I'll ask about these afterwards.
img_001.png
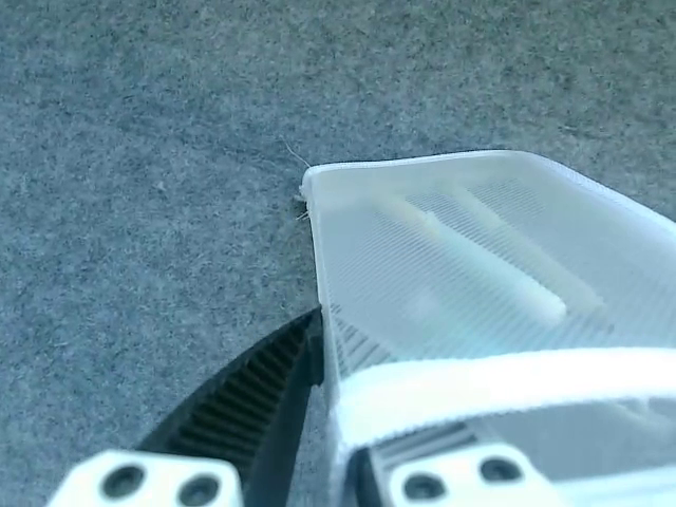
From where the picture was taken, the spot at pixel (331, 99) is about 0.281 m away.
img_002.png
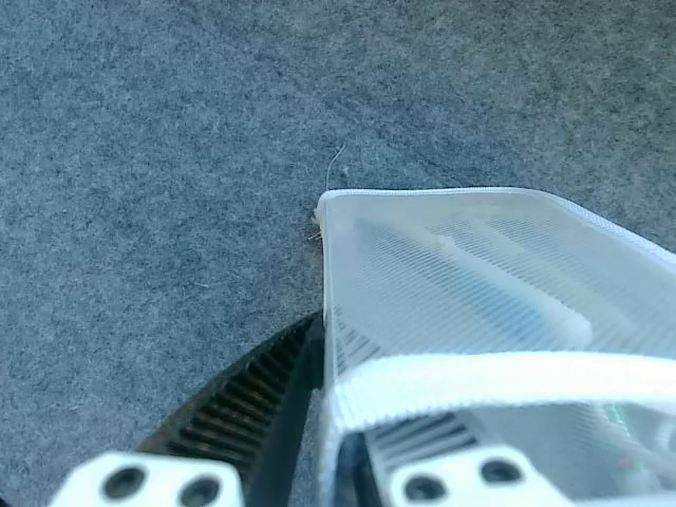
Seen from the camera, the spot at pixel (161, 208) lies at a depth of 0.295 m.
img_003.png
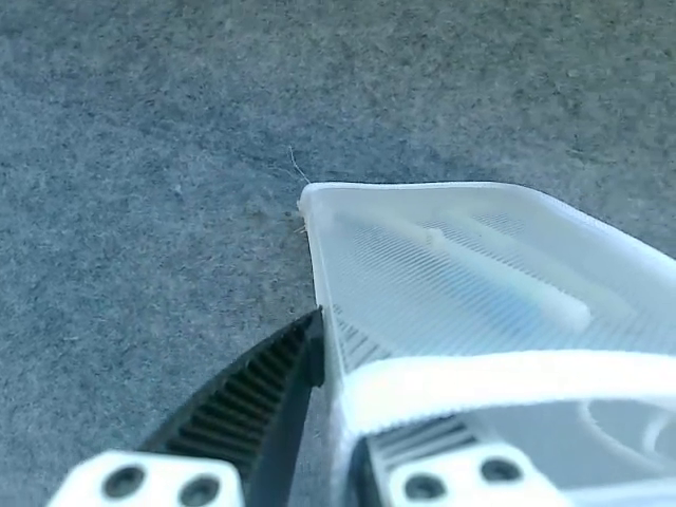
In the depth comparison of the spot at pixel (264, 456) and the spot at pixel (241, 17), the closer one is the spot at pixel (264, 456).
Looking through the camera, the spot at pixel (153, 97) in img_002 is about 0.305 m away.
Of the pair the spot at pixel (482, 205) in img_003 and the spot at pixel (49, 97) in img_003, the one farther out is the spot at pixel (49, 97) in img_003.
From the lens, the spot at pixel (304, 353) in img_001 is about 0.121 m away.
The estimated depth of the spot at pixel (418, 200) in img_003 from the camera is 0.265 m.
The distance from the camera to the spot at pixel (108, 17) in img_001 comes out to 0.297 m.
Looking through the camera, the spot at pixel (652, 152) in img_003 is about 0.278 m away.
